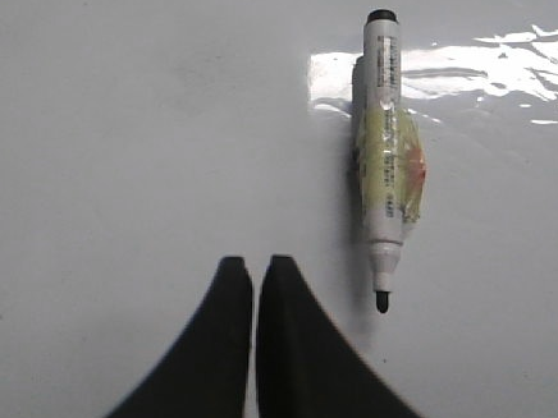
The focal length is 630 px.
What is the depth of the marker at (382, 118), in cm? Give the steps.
Physical size ≈ 10.4 cm
Edges: (369, 15), (400, 253)
Size in pixels = √((400 - 369)² + (253 - 15)²) = 240 px
Depth = focal length · physical size / size in pixels = 630 · 10.4 / 240 = 27.3 cm
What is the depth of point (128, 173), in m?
0.28
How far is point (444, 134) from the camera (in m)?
0.29
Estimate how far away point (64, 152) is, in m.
0.28
